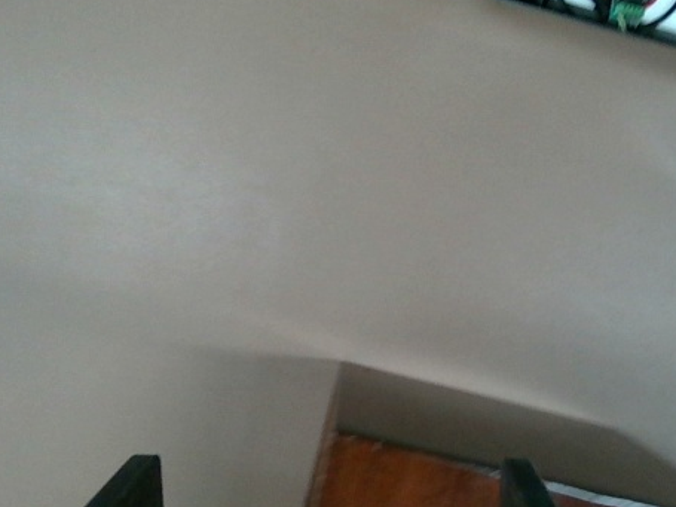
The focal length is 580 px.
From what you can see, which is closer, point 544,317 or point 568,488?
point 568,488

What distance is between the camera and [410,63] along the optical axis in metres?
0.520

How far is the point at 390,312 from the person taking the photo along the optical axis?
51.5cm

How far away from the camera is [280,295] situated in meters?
0.519

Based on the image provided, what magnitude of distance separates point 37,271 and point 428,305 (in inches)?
13.85

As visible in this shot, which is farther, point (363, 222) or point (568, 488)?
point (363, 222)

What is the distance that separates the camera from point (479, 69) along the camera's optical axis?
0.517 meters

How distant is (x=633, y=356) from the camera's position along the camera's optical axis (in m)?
0.507

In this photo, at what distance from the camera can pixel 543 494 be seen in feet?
0.412

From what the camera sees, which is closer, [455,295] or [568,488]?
[568,488]

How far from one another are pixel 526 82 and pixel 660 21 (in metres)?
0.136

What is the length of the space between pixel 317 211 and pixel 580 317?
0.256 metres

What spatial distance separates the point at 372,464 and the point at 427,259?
244 mm

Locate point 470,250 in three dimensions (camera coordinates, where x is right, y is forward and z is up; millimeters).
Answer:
(119, 514, 2)

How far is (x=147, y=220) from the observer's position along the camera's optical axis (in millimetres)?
525

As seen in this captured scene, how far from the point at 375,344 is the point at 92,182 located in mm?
292

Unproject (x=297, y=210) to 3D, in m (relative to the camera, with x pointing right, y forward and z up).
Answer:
(-0.035, 0.520, 0.038)

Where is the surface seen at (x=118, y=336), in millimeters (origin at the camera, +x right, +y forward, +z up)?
(-197, 524, -75)

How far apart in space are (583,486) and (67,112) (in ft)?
1.662

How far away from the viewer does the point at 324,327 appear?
1.697ft

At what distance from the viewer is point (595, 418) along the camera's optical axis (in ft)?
1.664
